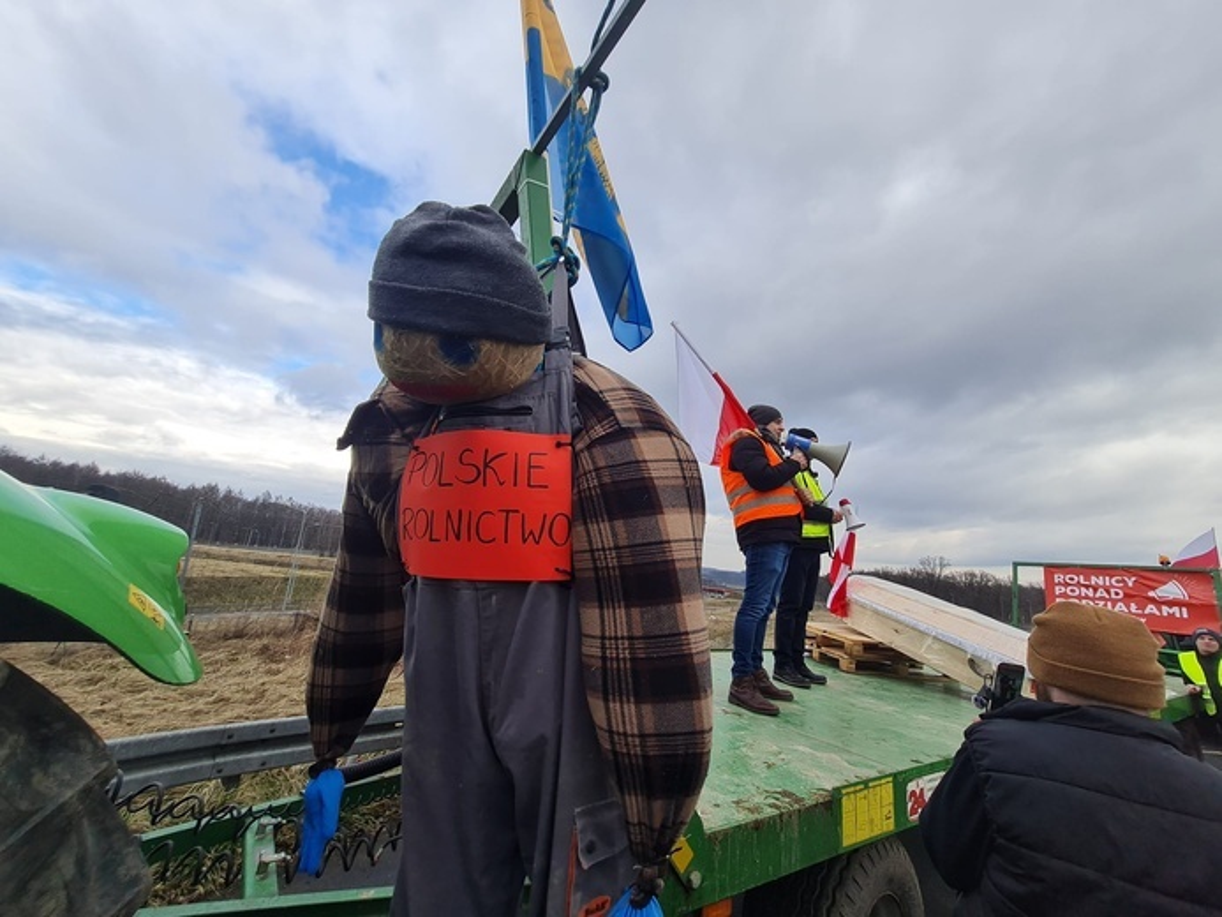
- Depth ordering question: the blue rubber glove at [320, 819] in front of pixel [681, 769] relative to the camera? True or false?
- false
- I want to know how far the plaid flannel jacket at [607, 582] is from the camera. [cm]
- ~93.8 cm
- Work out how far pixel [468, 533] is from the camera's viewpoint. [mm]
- ~963 mm
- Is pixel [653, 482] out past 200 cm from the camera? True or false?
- false
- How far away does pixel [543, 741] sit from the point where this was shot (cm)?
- ~93.0 cm
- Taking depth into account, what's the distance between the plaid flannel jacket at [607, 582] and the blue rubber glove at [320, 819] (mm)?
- ~644 mm
